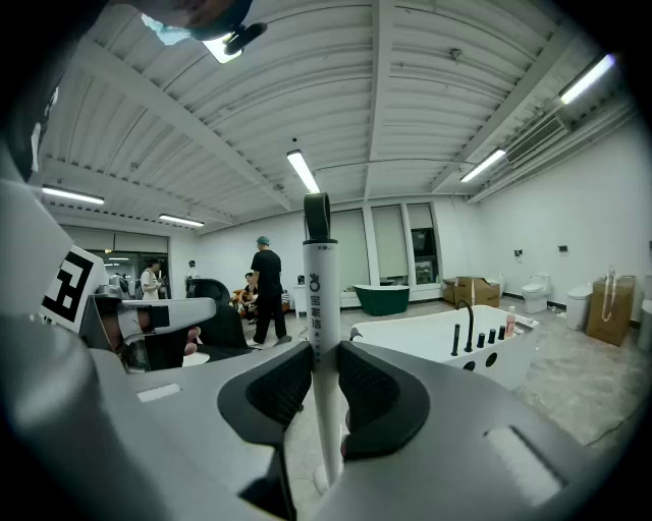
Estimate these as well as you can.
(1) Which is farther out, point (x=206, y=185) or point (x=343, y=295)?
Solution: point (x=343, y=295)
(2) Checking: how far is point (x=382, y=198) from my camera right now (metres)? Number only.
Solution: 3.45
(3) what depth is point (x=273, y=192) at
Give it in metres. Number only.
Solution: 2.68
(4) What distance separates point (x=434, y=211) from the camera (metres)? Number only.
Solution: 3.18
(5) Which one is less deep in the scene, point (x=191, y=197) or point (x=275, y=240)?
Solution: point (x=191, y=197)
